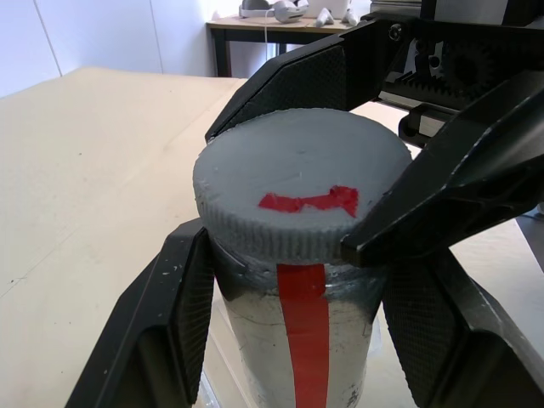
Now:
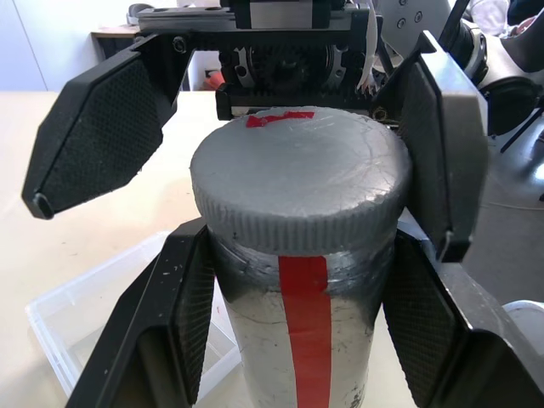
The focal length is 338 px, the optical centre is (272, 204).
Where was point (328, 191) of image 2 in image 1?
moved
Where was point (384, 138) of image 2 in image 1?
moved
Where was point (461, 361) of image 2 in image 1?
on the gripper
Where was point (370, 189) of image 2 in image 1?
moved
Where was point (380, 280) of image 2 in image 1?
on the gripper
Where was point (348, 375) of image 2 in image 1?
on the gripper
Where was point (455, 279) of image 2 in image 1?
on the gripper
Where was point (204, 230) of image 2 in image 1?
on the gripper
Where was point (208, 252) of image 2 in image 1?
on the gripper
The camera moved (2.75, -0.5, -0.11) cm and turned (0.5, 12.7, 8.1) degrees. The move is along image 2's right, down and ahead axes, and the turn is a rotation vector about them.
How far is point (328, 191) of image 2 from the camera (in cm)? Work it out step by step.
Match in image 1: it moved, so can't triangulate
Depth ≈ 6.1 cm
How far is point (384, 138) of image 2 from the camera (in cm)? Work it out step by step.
Match in image 1: it moved, so can't triangulate
Depth ≈ 7.2 cm
